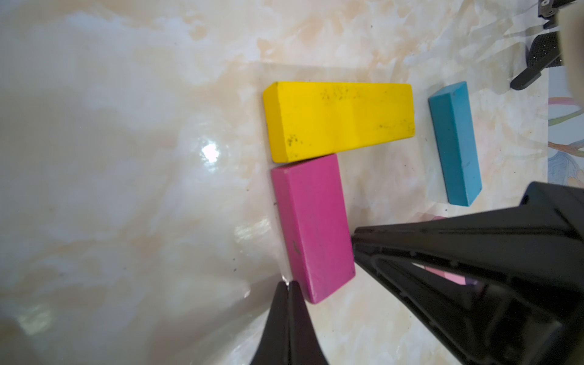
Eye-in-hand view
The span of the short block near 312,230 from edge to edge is 31 millimeters.
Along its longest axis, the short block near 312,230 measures 59 millimeters.
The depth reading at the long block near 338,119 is 92 millimeters.
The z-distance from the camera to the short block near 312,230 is 88 millimeters.
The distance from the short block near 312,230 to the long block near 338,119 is 47 millimeters.
